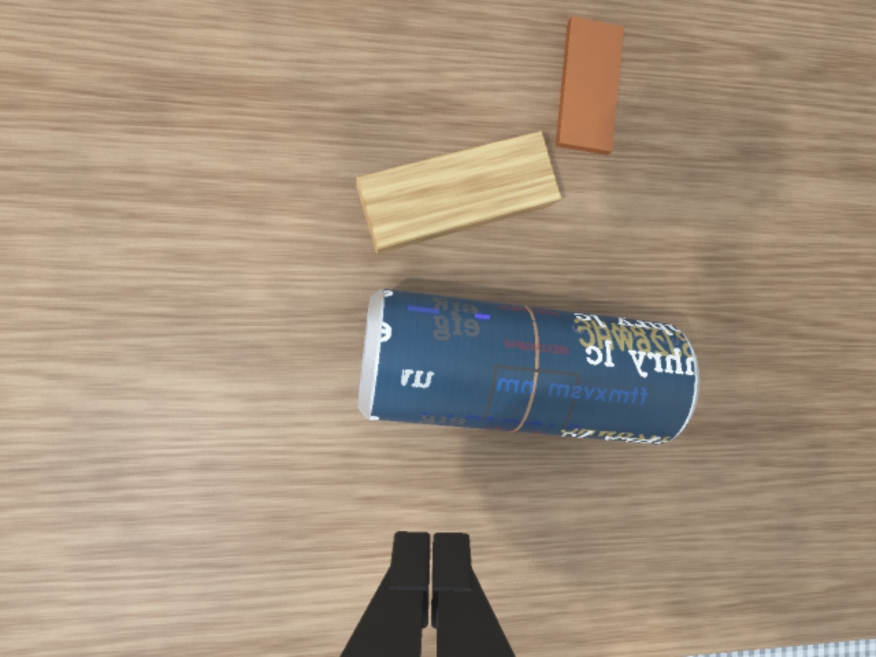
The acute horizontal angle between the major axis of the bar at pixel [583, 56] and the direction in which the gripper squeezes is 86 degrees.
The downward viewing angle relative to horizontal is 81 degrees.
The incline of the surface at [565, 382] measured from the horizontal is 6 degrees.
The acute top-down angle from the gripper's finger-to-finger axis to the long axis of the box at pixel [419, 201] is 18 degrees.
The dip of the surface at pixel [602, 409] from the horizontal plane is 27 degrees.
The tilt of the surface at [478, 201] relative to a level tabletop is 0 degrees.
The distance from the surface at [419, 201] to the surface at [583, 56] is 0.111 m.
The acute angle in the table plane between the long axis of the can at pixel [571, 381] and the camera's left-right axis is 6 degrees.
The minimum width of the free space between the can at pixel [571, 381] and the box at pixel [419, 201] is 0.020 m.
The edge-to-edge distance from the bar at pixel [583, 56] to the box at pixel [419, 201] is 0.011 m.
